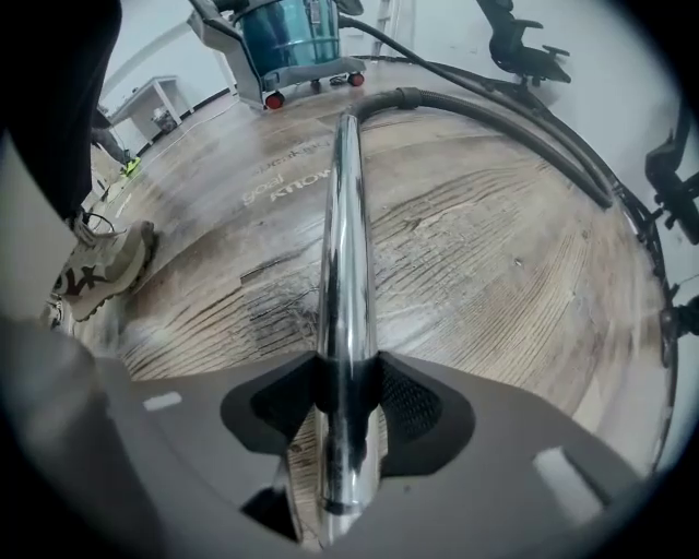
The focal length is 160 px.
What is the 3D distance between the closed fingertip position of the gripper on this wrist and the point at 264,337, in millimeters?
57

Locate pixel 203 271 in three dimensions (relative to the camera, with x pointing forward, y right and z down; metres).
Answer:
(0.142, -0.151, -0.003)

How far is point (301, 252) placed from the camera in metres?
0.137

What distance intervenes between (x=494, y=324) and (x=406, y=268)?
0.086m

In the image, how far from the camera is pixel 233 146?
25.9 cm

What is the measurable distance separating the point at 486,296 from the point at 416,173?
0.485ft

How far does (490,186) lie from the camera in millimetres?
157

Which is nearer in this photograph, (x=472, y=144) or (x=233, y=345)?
(x=233, y=345)

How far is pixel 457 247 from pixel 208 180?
0.381 m

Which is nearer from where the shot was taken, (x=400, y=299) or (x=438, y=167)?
(x=400, y=299)

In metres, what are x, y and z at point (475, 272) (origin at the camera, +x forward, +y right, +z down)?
(0.120, 0.109, -0.001)

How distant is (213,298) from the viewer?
129 mm

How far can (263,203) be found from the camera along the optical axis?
0.546 ft

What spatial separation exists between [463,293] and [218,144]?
569 mm

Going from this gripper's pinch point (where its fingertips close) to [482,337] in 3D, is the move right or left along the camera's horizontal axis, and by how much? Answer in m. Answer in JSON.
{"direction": "right", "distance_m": 0.109}

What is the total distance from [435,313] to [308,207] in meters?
0.147

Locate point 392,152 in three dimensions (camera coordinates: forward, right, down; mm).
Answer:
(182, 58, -158)

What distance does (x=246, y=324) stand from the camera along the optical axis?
119 mm

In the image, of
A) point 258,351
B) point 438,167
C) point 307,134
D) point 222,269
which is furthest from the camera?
point 307,134

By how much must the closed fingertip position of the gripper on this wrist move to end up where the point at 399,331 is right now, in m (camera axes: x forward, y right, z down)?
(0.004, 0.043, -0.013)

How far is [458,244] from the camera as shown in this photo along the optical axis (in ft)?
0.431

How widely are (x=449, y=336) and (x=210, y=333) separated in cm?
19.6

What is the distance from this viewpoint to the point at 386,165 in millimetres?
172

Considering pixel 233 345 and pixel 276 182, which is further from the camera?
pixel 276 182

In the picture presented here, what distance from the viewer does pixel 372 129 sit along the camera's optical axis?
21.2cm

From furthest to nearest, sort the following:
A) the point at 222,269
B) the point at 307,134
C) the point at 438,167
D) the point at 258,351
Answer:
the point at 307,134
the point at 438,167
the point at 222,269
the point at 258,351
